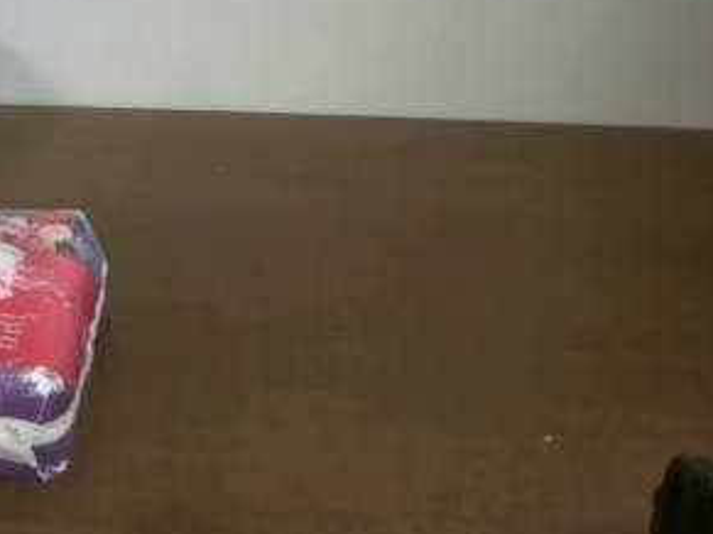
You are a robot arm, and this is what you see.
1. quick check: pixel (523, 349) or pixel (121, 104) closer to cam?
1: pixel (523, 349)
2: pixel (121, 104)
1
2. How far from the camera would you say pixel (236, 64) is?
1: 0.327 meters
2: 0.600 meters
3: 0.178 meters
2
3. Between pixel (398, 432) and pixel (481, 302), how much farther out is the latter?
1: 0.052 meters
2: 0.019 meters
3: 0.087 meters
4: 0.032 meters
3
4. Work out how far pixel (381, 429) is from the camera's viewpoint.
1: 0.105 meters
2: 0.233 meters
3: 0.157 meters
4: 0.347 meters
4
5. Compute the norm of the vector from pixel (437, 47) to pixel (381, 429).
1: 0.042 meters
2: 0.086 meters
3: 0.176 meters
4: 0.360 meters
4
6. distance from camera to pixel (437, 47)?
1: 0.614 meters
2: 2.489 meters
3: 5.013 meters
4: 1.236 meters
1
